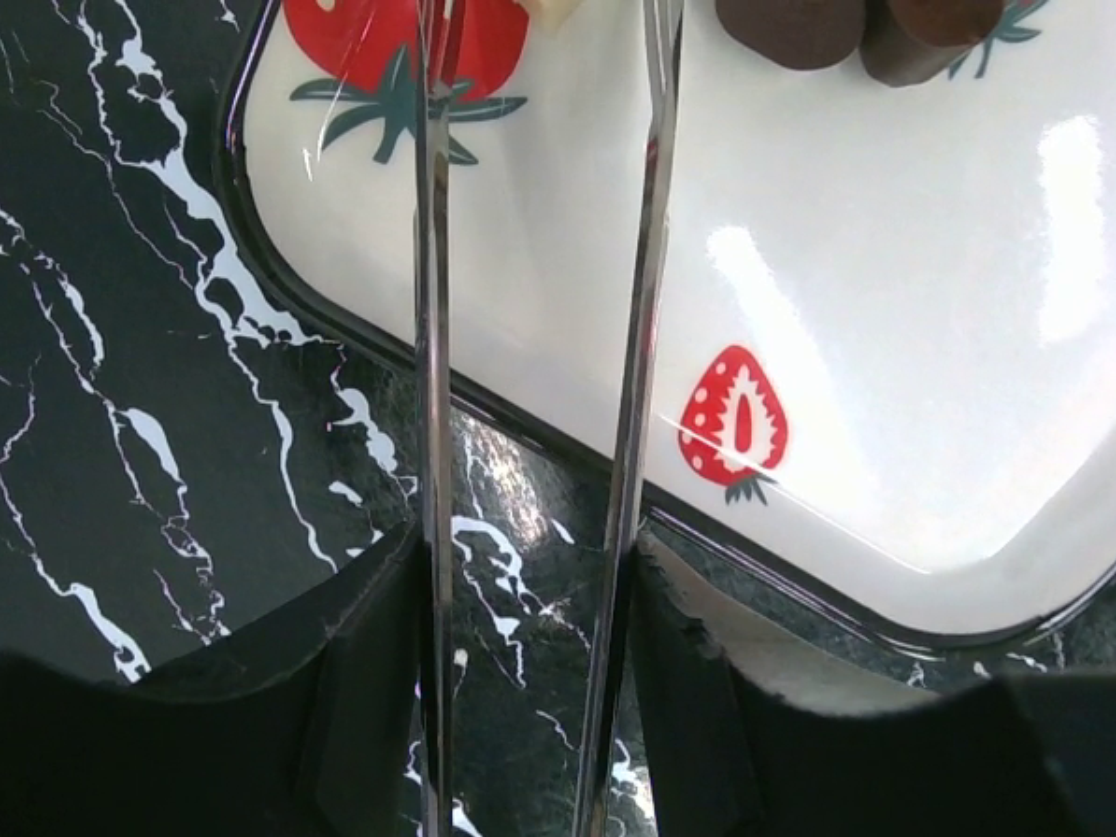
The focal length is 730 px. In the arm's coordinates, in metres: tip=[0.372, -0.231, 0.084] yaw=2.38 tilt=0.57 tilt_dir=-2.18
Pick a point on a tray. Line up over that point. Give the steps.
Tray: at (894, 421)
Spot straight below the gripper: (549, 463)
Offset right in the image ≈ 0.094 m
Offset up in the image ≈ 0.014 m
Image right, in the arm's axes = (cos(yaw), sin(yaw)) = (cos(2.38), sin(2.38)) = (-0.724, 0.690)
Image up, in the arm's axes = (-sin(yaw), cos(yaw)) = (-0.690, -0.724)
Move = offset right × image right + offset up × image up = 0.094 × (-0.724, 0.690) + 0.014 × (-0.690, -0.724) = (-0.078, 0.055) m
Goal = tip + move = (0.372, -0.231) + (-0.078, 0.055) = (0.294, -0.176) m
Length of the move = √((-0.078)² + 0.055²) = 0.095 m
Already lined up (within 0.02 m)? 0.095 ≥ 0.02, so no
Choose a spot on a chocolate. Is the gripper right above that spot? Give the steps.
Chocolate: at (918, 38)
Spot straight below the gripper: (549, 463)
Offset right in the image ≈ 0.078 m
Offset up in the image ≈ 0.104 m
Image right, in the arm's axes = (cos(yaw), sin(yaw)) = (cos(2.38), sin(2.38)) = (-0.724, 0.690)
Image up, in the arm's axes = (-sin(yaw), cos(yaw)) = (-0.690, -0.724)
Move = offset right × image right + offset up × image up = 0.078 × (-0.724, 0.690) + 0.104 × (-0.690, -0.724) = (-0.128, -0.021) m
Goal = tip + move = (0.372, -0.231) + (-0.128, -0.021) = (0.244, -0.252) m
Length of the move = √((-0.128)² + (-0.021)²) = 0.130 m
Lined up (within 0.02 m)? 0.130 ≥ 0.02, so no
